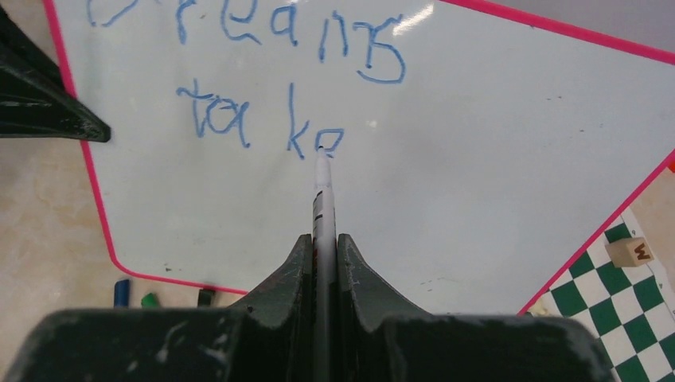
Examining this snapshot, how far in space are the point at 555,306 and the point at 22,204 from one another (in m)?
0.615

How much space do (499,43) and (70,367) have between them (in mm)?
237

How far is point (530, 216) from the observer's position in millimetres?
283

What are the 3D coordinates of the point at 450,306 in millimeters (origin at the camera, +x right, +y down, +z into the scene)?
(119, 119, 361)

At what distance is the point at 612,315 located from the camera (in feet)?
1.393

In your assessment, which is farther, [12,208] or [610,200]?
[12,208]

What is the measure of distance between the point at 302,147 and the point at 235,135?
0.049 metres

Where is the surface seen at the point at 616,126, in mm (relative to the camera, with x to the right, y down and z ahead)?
(191, -46, 232)

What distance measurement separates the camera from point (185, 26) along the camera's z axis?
206 mm

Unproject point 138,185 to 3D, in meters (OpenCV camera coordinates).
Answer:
(-0.162, -0.007, 0.279)

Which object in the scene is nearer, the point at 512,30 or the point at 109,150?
the point at 512,30

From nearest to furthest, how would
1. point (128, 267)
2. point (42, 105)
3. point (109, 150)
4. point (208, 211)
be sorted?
1. point (42, 105)
2. point (109, 150)
3. point (208, 211)
4. point (128, 267)

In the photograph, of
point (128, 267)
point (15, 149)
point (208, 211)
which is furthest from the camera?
point (15, 149)

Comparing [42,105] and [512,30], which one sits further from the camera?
[42,105]

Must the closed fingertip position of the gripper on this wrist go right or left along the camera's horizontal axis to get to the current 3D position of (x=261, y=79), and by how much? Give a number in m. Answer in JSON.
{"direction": "left", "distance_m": 0.046}

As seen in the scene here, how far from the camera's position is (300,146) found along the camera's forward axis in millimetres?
253

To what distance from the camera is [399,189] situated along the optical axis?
0.273 meters

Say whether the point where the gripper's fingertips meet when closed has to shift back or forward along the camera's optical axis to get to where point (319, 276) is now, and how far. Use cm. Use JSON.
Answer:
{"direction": "back", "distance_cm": 5.6}

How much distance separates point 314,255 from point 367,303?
4.2cm

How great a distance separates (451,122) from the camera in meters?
0.236

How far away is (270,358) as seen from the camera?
4.1 cm

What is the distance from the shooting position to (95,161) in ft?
0.871

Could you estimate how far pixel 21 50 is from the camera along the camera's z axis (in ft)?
0.707

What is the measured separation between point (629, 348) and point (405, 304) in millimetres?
515

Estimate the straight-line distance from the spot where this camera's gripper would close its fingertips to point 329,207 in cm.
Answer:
1.5

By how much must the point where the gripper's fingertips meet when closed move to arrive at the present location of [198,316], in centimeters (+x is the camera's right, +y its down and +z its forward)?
(-0.9, -0.9, -11.6)

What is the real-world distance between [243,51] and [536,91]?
189 millimetres
